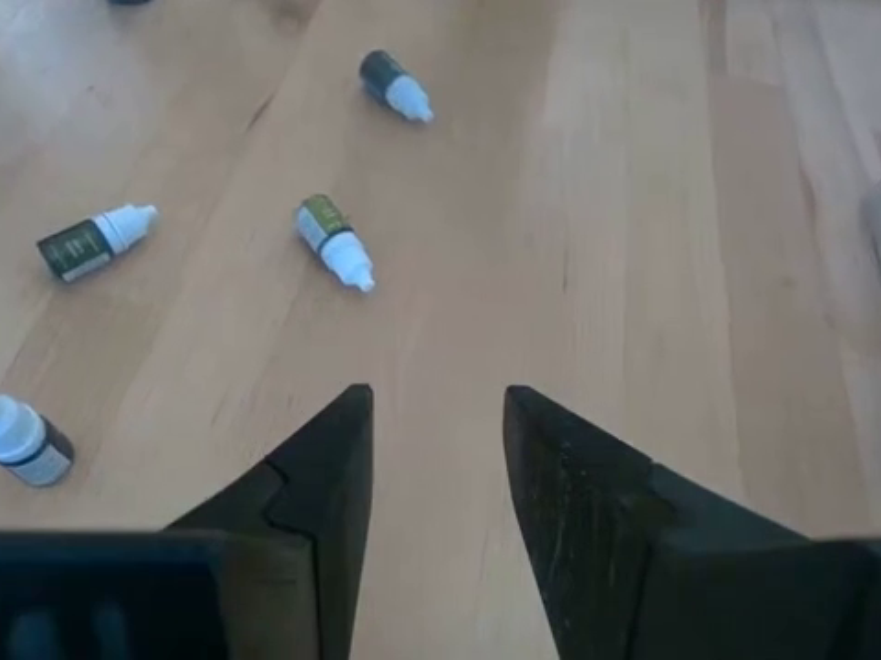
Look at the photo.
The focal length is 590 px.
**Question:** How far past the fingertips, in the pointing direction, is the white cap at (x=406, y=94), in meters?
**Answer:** 0.225

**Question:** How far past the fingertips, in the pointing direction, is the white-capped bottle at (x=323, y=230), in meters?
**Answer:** 0.149

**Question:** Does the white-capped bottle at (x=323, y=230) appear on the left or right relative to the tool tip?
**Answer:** left

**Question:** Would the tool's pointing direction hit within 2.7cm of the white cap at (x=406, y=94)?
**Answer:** no

